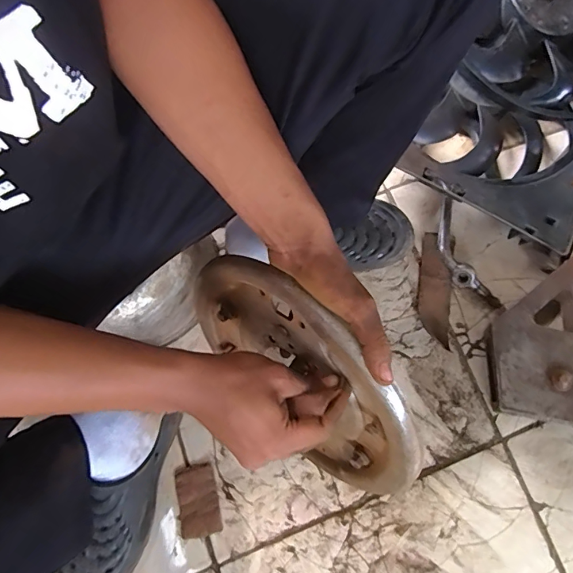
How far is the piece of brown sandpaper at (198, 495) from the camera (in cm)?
58.5
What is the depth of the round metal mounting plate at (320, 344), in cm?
45.0
